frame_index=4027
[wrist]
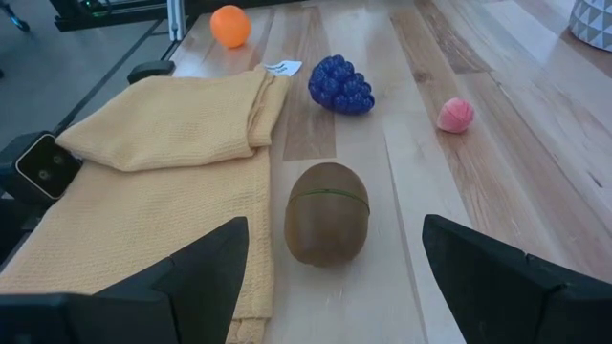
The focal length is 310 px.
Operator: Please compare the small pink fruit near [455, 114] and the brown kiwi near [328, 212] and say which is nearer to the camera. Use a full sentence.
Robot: Of the small pink fruit near [455, 114] and the brown kiwi near [328, 212], the one in front from the camera's view is the brown kiwi.
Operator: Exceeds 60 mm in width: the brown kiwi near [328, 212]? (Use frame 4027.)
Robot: nope
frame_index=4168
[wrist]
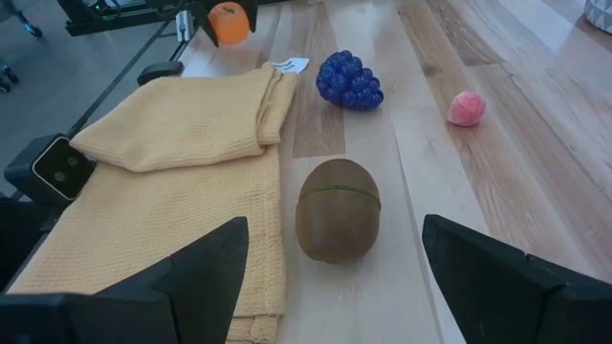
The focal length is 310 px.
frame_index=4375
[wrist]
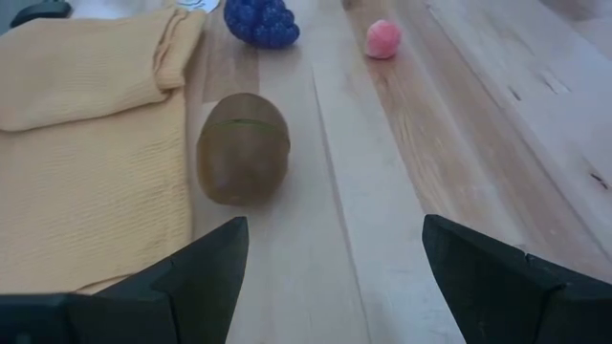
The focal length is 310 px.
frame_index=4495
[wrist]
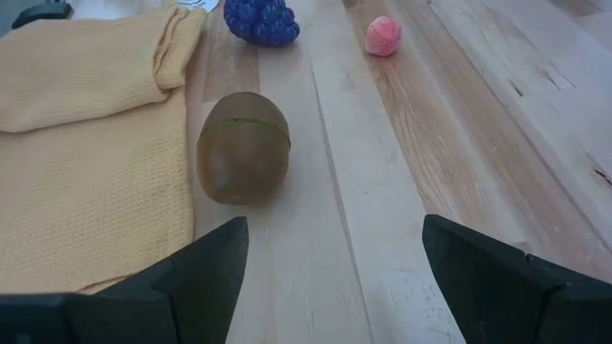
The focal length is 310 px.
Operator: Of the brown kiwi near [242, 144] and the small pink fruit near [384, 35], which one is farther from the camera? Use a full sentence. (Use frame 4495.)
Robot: Out of the small pink fruit near [384, 35] and the brown kiwi near [242, 144], the one further from the camera is the small pink fruit.
